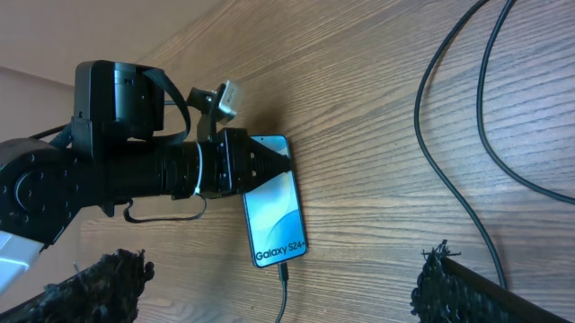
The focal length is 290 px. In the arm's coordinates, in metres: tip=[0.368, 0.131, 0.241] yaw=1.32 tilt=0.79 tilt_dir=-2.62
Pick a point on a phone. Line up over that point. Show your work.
Phone: pixel (274, 219)
Going straight down, the gripper lands at: (427, 216)
Gap right in the picture ≈ -0.167 m
Gap up in the picture ≈ -0.009 m
Picture right, in the arm's axes = (cos(yaw), sin(yaw)) = (cos(1.32), sin(1.32)) = (0.248, 0.969)
Picture up, in the arm's axes = (-sin(yaw), cos(yaw)) = (-0.969, 0.248)
Move = gap right · picture right + gap up · picture up = -0.167 · (0.248, 0.969) + (-0.009) · (-0.969, 0.248) = (-0.033, -0.164) m
Goal = tip + move = (0.368, 0.131) + (-0.033, -0.164) = (0.335, -0.033) m
Length of the move = √((-0.033)² + (-0.164)²) = 0.167 m
Lined up already (within 0.02 m)? 0.167 ≥ 0.02, so no
